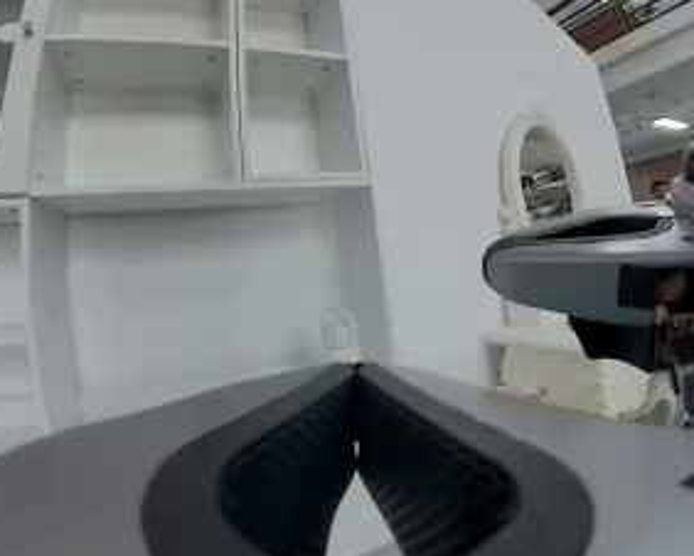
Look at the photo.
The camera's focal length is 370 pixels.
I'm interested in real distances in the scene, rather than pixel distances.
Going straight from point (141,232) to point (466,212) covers 105.3cm.
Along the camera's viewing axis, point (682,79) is 269.9cm out.
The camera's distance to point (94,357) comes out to 81.5cm.
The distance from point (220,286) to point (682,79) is 464.0cm.
